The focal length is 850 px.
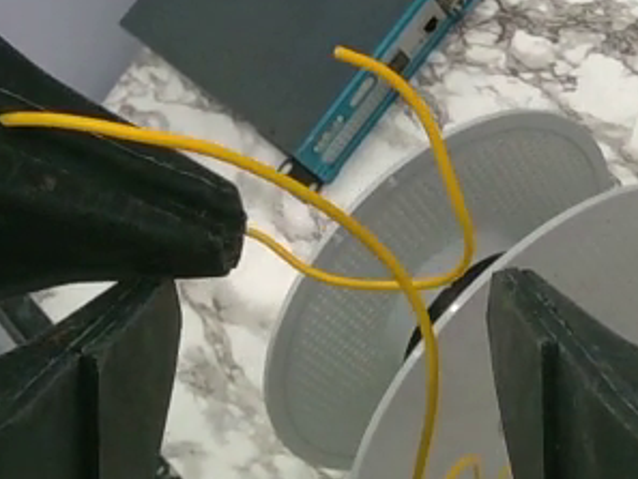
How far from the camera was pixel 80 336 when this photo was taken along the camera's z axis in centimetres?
11.0

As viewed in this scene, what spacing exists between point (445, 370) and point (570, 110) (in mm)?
280

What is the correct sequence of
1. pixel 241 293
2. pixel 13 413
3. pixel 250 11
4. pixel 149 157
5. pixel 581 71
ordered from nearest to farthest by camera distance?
1. pixel 13 413
2. pixel 149 157
3. pixel 581 71
4. pixel 241 293
5. pixel 250 11

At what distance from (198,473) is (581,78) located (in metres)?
0.36

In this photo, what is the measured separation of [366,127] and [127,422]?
496 millimetres

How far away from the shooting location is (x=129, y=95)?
79.0 cm

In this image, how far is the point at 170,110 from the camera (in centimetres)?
74.6

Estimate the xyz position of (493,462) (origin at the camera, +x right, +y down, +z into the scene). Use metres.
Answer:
(0.074, 0.094, 0.359)

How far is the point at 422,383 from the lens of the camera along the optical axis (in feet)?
0.96

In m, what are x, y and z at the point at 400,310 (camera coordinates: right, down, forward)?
(0.036, 0.030, 0.367)

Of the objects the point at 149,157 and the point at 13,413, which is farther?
the point at 149,157

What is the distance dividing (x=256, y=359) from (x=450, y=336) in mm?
312

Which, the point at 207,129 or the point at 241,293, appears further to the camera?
the point at 207,129

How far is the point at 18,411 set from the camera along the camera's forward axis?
0.285 feet

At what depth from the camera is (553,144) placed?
0.36 m

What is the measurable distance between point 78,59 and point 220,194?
73.2cm

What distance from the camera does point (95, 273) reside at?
150 mm

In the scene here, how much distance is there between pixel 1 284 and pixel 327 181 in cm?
46.0

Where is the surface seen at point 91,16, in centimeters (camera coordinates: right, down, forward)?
(-21.9, -21.6, 81.1)

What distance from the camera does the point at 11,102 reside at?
12.3cm

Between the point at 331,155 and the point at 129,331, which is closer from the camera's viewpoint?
the point at 129,331

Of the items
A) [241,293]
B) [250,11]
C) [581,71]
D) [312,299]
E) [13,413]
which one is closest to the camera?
[13,413]

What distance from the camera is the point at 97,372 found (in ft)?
0.34
